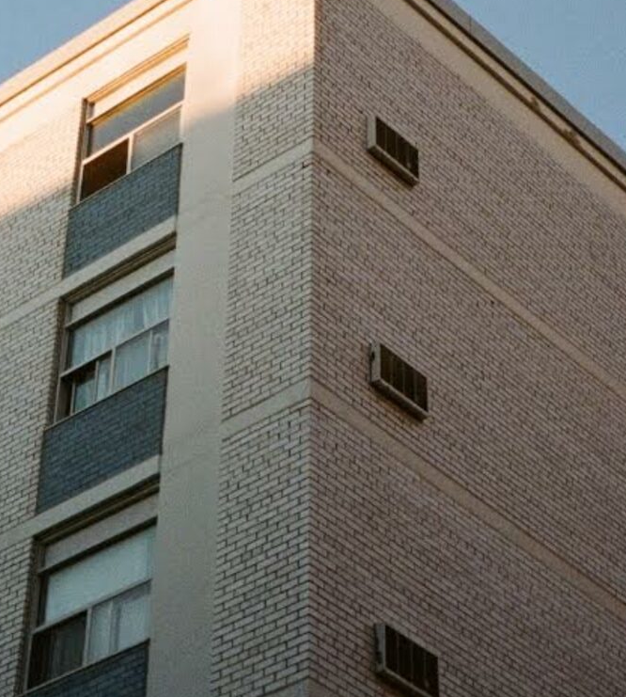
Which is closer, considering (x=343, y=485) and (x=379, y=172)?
(x=343, y=485)

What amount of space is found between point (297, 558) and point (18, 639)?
11.7 feet

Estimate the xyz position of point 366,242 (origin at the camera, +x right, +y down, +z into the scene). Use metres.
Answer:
(0.55, -1.10, 21.01)

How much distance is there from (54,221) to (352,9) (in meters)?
4.29

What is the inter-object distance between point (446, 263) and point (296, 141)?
7.14 feet

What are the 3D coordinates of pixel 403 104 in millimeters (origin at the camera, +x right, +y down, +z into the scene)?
(1038, -2785, 23155)

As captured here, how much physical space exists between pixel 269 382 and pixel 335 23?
543 cm

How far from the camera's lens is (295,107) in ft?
71.4

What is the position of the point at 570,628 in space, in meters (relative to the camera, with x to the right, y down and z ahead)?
(2.57, 2.80, 20.58)

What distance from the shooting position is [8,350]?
2285cm

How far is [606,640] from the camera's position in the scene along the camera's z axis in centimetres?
2103

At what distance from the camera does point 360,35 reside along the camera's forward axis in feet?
76.1

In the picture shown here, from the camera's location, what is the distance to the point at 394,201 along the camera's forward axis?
2189 cm

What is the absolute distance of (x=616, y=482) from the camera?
74.9 ft

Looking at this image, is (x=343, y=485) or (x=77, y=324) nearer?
(x=343, y=485)

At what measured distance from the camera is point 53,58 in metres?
25.7

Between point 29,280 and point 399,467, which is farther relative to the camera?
point 29,280

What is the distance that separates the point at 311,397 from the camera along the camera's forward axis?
18.9 m

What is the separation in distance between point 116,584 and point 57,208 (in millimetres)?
5964

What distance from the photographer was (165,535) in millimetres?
19219

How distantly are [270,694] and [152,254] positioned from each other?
659 centimetres
